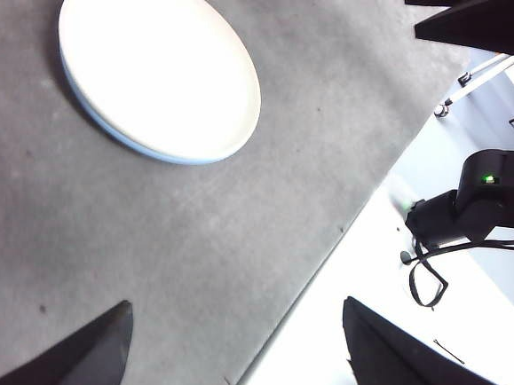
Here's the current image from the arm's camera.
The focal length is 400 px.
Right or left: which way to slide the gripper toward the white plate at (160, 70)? left
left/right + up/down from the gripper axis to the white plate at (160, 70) 8.2 cm to the left, then 6.3 cm up
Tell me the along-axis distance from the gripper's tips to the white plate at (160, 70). 33.2 cm
